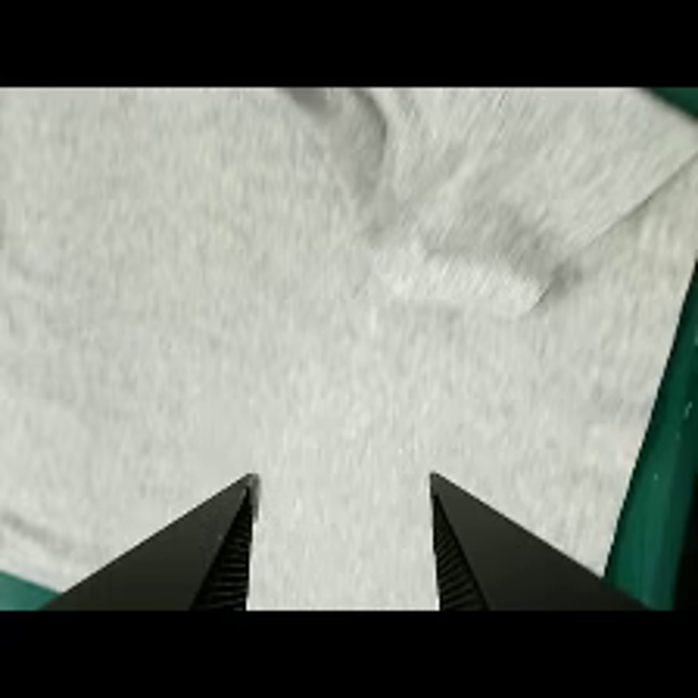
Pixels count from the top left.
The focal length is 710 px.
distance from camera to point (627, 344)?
The depth is 26.9 centimetres.
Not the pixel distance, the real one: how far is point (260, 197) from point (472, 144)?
Roughly 9.0 centimetres.
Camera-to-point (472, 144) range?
That's 27.0 centimetres.
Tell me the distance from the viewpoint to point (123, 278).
Looks like 34.2 centimetres.
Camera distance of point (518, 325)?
I'd estimate 28.2 centimetres.
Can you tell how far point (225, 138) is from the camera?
The camera is 30.4 centimetres from point (225, 138).
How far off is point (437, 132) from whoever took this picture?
Roughly 27.3 centimetres.
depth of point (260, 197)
About 30.6 centimetres from the camera.
